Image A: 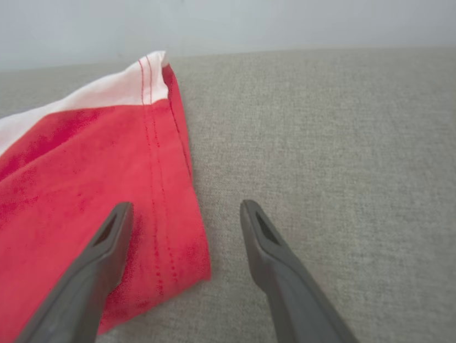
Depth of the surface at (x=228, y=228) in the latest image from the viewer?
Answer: Depth: 11.8 cm.
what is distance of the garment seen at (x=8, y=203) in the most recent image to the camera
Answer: Looks like 12.3 cm.
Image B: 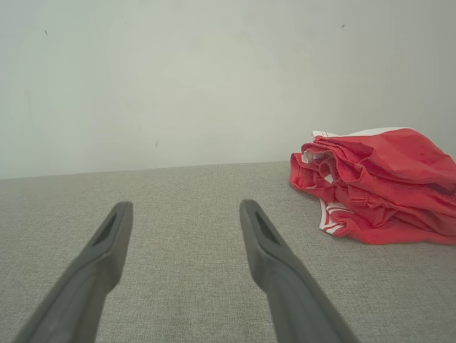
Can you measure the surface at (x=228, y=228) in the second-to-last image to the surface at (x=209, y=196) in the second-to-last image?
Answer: My estimate is 2.0 cm.
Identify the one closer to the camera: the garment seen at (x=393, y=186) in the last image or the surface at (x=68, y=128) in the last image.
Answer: The garment seen at (x=393, y=186) in the last image.
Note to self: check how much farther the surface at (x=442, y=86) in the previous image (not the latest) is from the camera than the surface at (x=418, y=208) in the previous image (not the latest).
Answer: Approximately 4.8 cm.
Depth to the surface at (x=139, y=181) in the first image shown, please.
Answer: I'd estimate 13.3 cm.
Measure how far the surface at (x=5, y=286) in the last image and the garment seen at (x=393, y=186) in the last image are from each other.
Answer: approx 37.0 cm
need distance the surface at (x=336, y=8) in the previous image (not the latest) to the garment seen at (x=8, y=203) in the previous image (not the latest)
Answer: It comes to 37.6 cm.
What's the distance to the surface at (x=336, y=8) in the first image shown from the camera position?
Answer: Depth: 34.0 cm.
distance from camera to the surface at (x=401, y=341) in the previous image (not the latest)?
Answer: 8.6 cm from the camera.
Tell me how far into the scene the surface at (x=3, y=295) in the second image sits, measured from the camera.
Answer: Roughly 20.4 cm.
